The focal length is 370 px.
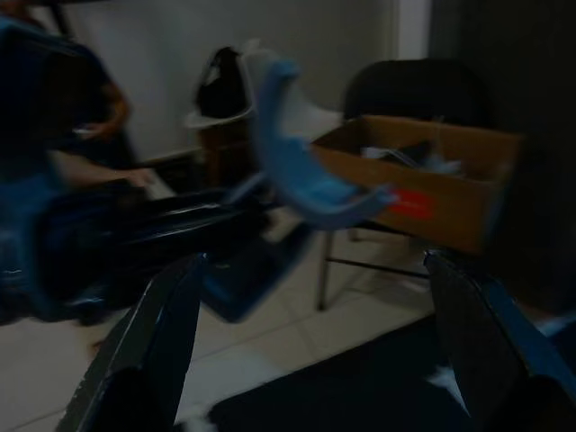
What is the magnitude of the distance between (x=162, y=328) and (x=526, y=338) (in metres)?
0.07

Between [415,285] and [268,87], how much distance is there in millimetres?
1131

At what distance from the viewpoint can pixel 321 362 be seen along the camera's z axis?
3.153ft

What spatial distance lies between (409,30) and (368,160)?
0.45 meters

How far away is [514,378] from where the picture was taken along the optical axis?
0.219 feet

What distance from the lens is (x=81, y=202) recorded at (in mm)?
144

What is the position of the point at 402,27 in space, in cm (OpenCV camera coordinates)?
(32.6, -51.1, 103.6)

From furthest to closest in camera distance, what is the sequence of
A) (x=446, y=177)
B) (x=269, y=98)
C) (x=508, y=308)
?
1. (x=446, y=177)
2. (x=269, y=98)
3. (x=508, y=308)

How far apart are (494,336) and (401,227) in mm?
822

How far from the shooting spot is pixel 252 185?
14.9 cm

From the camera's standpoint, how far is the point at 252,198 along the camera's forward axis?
15.1cm

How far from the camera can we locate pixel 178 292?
0.08 metres

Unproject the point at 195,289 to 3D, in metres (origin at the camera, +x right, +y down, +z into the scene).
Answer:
(-0.024, 0.021, 0.096)

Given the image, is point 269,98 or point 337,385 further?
point 337,385

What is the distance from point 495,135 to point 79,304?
3.115ft

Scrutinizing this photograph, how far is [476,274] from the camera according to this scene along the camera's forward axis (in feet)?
0.28

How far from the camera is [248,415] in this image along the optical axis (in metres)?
0.88

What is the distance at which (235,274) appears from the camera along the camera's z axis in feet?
0.54

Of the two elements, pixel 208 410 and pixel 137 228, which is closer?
pixel 137 228

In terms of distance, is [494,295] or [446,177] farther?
[446,177]

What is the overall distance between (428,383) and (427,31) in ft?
3.02

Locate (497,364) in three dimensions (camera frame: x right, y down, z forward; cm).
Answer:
(4.1, 3.1, 7.2)

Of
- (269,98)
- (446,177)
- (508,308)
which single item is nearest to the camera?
(508,308)
